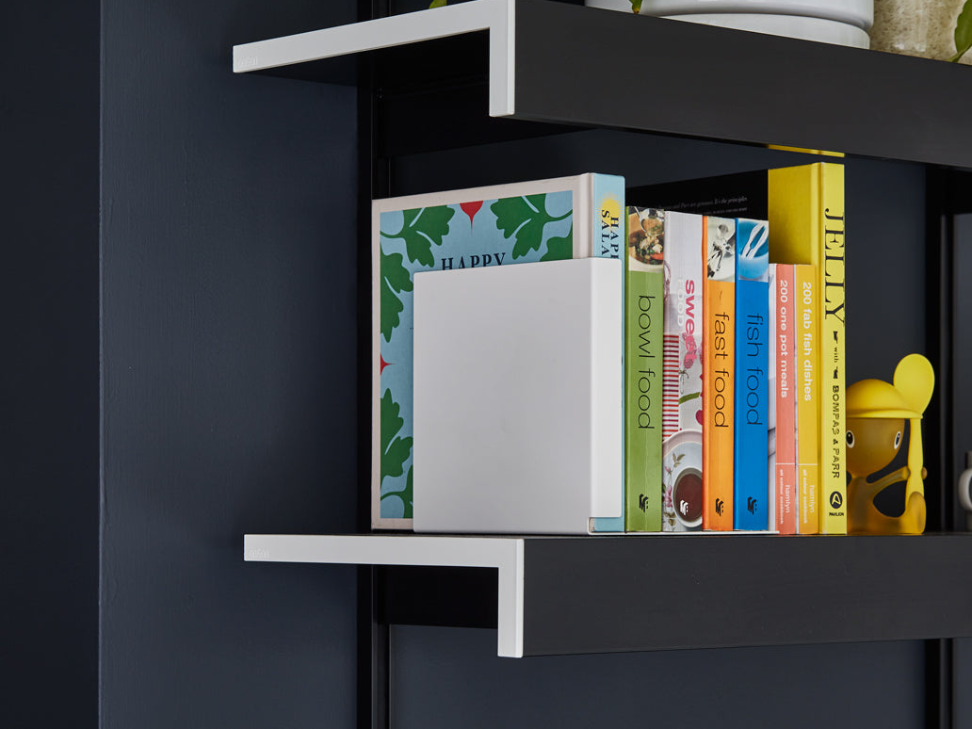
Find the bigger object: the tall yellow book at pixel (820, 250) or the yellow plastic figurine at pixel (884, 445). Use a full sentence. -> Measured along its longest side, the larger of the tall yellow book at pixel (820, 250) and the yellow plastic figurine at pixel (884, 445) is the tall yellow book.
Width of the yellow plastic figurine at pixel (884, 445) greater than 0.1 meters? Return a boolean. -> False
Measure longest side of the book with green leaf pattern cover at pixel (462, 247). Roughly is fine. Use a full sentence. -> The span of the book with green leaf pattern cover at pixel (462, 247) along its longest direction is 0.2 meters.
